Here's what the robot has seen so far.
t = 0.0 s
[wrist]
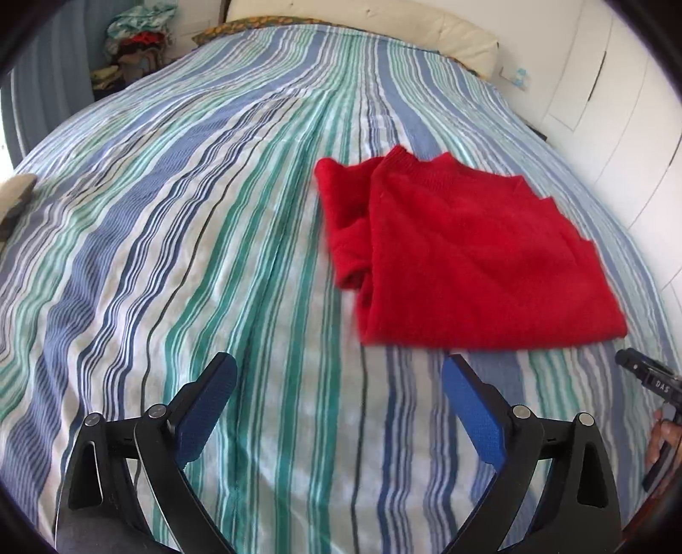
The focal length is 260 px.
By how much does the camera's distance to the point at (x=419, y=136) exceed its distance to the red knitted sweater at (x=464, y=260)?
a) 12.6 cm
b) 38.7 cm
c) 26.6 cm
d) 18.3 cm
d
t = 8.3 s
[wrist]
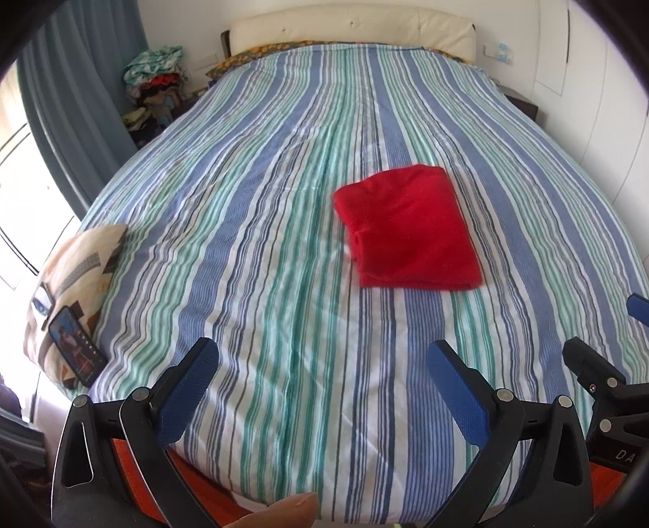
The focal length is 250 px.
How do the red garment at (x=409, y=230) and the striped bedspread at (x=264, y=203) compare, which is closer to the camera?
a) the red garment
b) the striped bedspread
a
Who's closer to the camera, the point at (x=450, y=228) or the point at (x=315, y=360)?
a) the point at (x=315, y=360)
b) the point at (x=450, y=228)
a
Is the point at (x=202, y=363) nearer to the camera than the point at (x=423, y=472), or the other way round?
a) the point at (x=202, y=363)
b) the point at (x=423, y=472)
a
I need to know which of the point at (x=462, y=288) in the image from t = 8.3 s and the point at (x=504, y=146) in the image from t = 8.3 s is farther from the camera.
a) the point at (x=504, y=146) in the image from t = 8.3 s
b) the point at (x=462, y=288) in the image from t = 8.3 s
a
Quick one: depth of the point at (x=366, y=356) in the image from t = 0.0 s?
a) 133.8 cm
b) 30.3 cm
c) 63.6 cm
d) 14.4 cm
d
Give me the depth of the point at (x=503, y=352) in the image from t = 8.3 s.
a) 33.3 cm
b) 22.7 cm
b
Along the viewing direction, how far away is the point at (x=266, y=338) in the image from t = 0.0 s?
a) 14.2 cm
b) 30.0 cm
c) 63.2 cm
a
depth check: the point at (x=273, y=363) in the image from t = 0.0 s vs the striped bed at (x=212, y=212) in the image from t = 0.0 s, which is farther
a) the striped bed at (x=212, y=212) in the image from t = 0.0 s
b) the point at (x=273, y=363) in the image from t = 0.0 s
a
